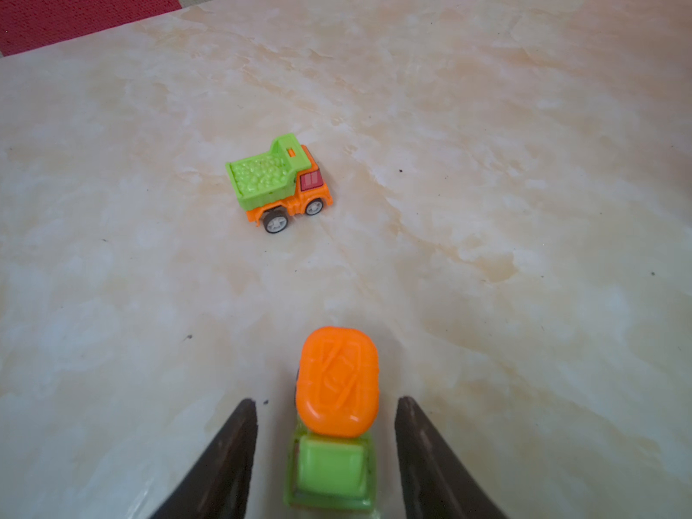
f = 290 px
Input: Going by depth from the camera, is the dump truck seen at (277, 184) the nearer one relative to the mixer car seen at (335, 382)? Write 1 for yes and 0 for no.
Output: 0
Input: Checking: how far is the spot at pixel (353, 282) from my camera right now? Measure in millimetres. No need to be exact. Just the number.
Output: 143
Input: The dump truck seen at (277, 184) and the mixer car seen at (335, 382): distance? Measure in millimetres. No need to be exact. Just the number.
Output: 89
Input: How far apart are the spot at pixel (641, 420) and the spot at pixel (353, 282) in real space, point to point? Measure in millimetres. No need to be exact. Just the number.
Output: 120
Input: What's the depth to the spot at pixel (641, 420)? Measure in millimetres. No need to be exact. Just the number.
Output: 122
